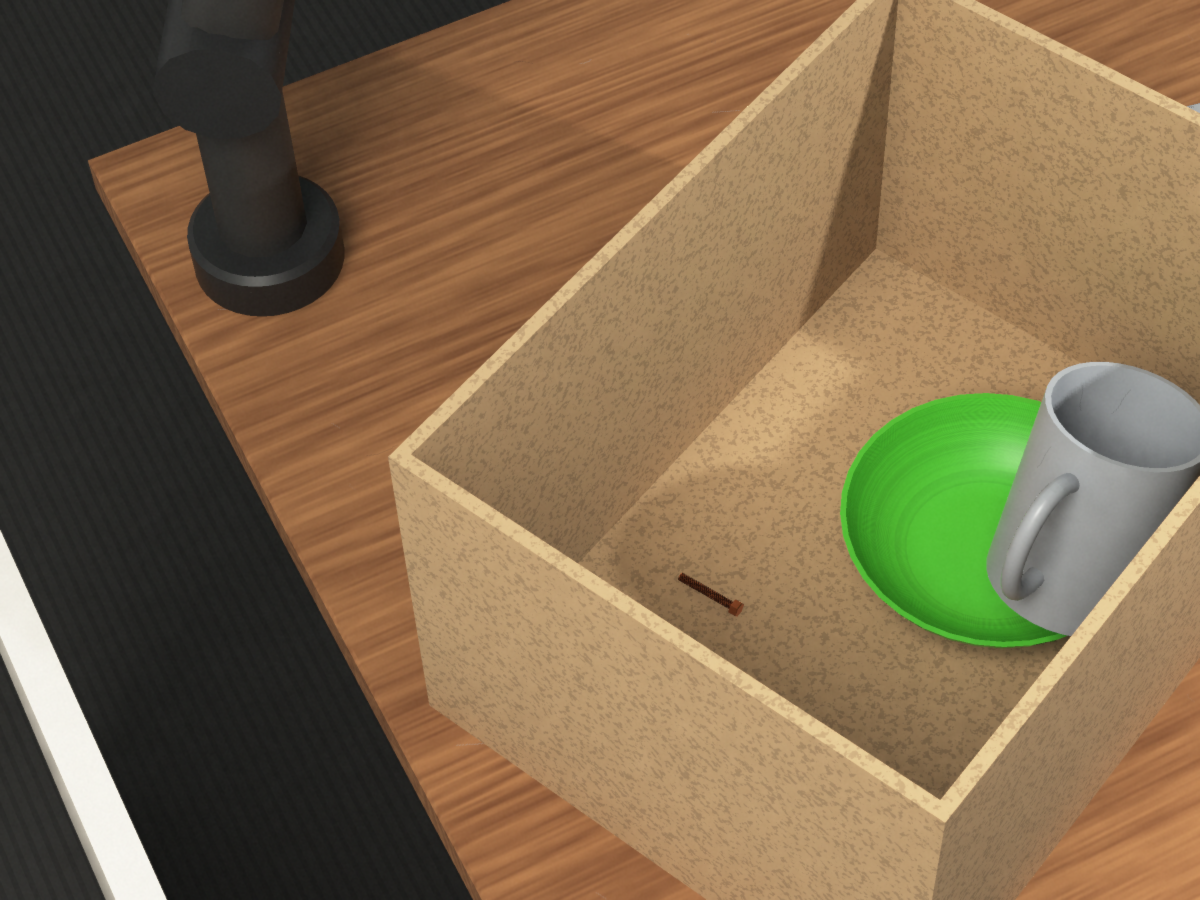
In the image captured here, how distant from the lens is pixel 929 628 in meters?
1.286

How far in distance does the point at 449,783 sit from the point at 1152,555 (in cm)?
39.0

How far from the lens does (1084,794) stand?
124.6 cm

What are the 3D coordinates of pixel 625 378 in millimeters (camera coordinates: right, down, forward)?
(13, -36, 1285)

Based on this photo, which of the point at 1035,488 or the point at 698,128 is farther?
the point at 698,128

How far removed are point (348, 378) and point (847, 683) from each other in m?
0.342

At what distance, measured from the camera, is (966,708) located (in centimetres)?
129.9

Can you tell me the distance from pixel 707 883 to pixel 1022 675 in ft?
0.681

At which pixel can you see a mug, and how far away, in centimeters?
(1088, 494), 120.3 centimeters

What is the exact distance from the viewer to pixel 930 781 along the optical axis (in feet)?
4.183

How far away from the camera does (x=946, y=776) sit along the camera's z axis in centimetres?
127.6

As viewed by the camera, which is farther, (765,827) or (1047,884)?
(1047,884)

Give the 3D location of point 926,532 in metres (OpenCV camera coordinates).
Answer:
(0.175, 0.044, 1.359)

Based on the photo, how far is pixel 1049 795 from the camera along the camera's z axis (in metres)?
1.172

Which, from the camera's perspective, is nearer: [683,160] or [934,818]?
[934,818]

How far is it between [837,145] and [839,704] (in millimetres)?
299

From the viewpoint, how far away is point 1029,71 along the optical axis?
1.293 m

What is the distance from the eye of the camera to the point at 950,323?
1.448m
